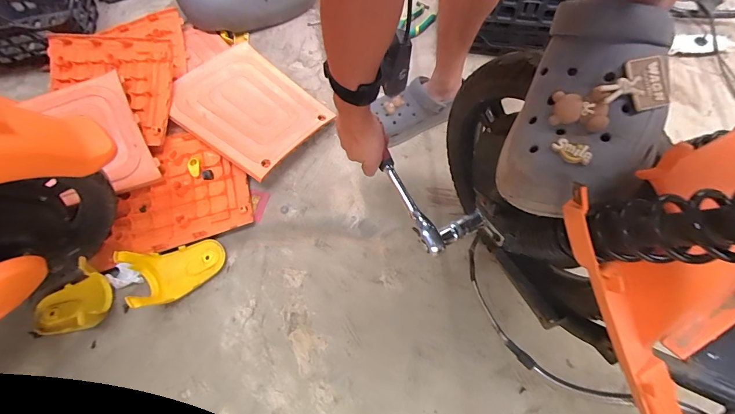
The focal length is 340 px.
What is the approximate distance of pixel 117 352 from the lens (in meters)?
0.618

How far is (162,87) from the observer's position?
74.8 centimetres

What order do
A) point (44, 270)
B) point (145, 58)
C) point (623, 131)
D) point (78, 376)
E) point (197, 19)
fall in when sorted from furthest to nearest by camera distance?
point (197, 19) > point (145, 58) > point (78, 376) > point (44, 270) > point (623, 131)

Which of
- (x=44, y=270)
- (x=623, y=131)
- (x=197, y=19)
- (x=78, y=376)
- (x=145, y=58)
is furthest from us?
(x=197, y=19)

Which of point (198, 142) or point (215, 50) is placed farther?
point (215, 50)

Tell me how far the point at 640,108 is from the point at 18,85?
1.261 meters

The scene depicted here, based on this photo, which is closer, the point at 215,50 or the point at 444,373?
the point at 444,373

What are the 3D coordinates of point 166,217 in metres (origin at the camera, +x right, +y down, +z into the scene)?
(-0.410, 0.022, 0.695)

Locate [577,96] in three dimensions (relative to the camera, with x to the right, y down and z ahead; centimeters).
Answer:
(17.2, -9.0, 28.0)

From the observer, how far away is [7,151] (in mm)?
419

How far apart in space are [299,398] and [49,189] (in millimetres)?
523

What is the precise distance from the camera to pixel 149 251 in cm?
66.6

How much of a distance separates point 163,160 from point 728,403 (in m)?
0.919

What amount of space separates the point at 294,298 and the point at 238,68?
563 mm

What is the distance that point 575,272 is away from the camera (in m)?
0.481

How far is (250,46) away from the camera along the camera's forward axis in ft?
2.874

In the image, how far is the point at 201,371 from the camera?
1.970 feet

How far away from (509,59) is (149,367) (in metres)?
0.748

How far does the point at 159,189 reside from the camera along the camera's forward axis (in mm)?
718

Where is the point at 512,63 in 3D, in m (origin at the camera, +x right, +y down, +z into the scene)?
(0.174, -0.172, 0.410)

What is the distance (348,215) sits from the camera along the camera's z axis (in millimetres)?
705

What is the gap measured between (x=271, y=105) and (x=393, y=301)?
0.506 meters
